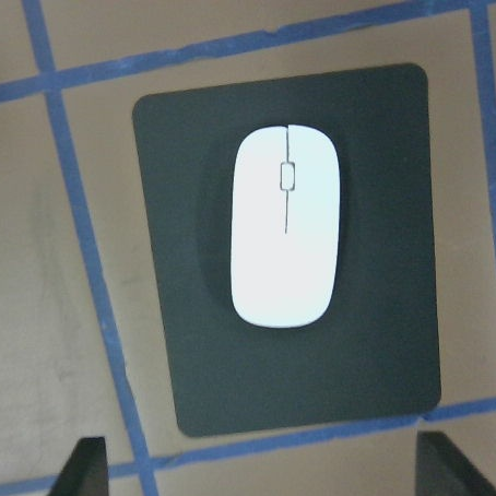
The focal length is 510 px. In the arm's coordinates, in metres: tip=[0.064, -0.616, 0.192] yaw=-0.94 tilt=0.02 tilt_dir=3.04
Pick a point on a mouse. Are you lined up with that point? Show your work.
Mouse: at (285, 213)
Where the gripper would land: (243, 318)
Error right in the picture: about 0.026 m
Error up in the picture: about 0.071 m
Picture right, in the arm's axes = (cos(yaw), sin(yaw)) = (cos(-0.94), sin(-0.94)) = (0.590, -0.808)
Picture up, in the arm's axes = (-sin(yaw), cos(yaw)) = (0.808, 0.590)
Move = error right * picture right + error up * picture up = 0.026 * (0.590, -0.808) + 0.071 * (0.808, 0.590) = (0.073, 0.021) m
Goal = tip + move = (0.064, -0.616) + (0.073, 0.021) = (0.137, -0.595) m
Length of the move = sqrt(0.073^2 + 0.021^2) = 0.076 m
Lined up (within 0.02 m)? 0.076 >= 0.02, so no
